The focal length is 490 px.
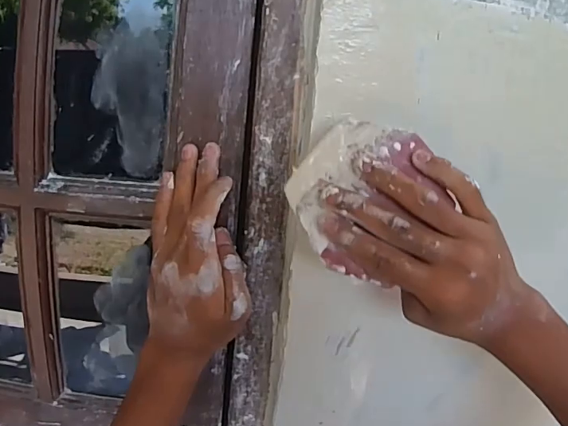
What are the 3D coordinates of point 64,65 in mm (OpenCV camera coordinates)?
(-182, -122, 365)

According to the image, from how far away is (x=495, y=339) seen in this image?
0.308m

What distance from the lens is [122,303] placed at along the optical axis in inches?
16.86

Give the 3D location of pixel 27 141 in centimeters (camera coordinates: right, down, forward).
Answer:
(-21.3, -5.7, 36.5)

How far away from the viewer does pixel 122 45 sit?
1.197ft

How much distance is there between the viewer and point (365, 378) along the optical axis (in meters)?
0.422

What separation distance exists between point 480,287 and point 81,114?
0.330 metres

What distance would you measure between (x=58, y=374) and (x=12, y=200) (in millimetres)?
185

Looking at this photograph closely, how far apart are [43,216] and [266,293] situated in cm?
20.6

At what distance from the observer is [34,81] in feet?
1.153

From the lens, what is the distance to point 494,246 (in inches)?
11.54

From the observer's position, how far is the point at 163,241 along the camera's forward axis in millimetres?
374

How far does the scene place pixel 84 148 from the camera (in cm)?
38.4

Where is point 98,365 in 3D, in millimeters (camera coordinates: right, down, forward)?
(-181, 154, 445)

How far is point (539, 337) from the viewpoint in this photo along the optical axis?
30.5cm
